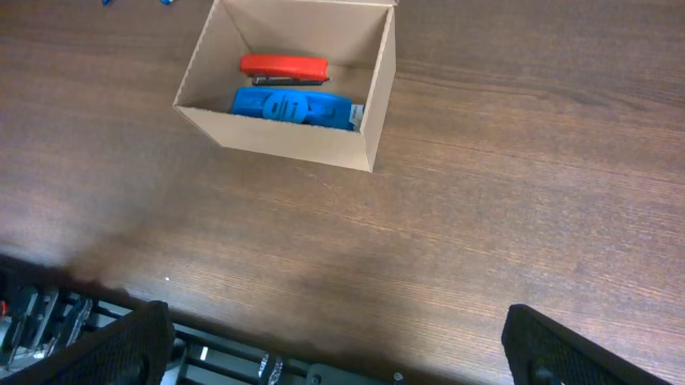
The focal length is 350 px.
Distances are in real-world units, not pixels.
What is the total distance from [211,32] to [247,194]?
0.177 meters

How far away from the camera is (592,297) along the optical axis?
1.061ft

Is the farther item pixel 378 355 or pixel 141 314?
pixel 378 355

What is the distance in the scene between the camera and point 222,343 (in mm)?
351

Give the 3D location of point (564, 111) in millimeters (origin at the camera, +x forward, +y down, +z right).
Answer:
(375, -87, 245)

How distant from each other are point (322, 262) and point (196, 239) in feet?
0.506

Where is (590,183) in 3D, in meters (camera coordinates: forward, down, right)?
(0.351, -0.008, 0.256)

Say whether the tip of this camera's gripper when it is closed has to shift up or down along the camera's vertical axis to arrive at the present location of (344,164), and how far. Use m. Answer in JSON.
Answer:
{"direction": "up", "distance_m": 0.065}

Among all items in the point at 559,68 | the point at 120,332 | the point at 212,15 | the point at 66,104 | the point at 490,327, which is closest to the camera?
the point at 120,332

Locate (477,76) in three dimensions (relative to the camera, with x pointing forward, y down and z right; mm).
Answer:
(402, -134, 161)

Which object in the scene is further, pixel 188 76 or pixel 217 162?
pixel 217 162

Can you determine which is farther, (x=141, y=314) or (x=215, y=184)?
(x=215, y=184)

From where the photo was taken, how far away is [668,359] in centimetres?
30.1

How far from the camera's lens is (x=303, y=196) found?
15.66 inches

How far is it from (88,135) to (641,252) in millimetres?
664

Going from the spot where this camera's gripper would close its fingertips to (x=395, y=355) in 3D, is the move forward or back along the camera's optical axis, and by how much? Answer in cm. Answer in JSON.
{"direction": "forward", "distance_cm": 24.3}

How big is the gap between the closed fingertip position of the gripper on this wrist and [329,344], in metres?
0.283

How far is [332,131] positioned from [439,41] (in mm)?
218

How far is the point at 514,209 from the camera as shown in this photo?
0.356m

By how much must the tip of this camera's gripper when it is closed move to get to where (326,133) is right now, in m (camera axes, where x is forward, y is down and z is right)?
(0.220, -0.087, -0.011)

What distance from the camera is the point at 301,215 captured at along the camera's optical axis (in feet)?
1.287

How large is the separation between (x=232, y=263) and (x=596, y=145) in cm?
41.1

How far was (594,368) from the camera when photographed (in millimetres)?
63

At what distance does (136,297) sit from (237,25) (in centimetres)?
33.2

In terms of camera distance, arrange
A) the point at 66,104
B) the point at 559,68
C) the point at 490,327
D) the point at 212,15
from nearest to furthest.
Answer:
the point at 490,327 < the point at 212,15 < the point at 559,68 < the point at 66,104

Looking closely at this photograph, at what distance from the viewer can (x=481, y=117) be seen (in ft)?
1.274

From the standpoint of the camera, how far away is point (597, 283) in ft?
1.068
